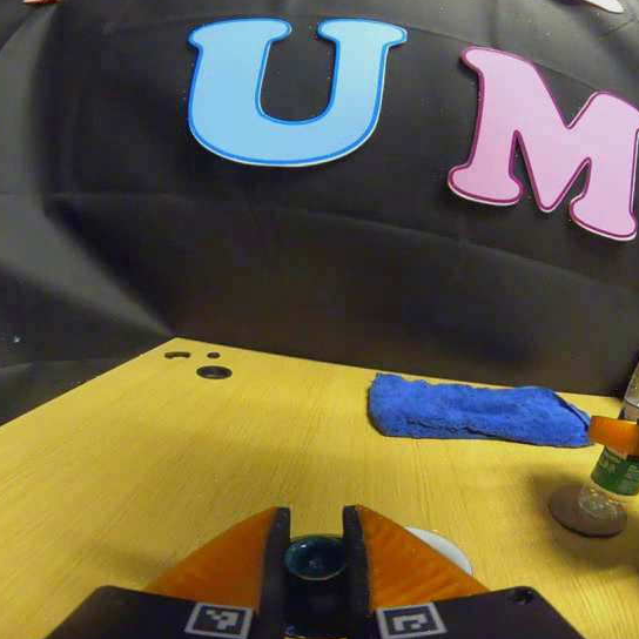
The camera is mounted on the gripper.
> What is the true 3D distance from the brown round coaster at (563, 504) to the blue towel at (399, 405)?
24.8 cm
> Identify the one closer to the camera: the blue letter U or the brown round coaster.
The brown round coaster
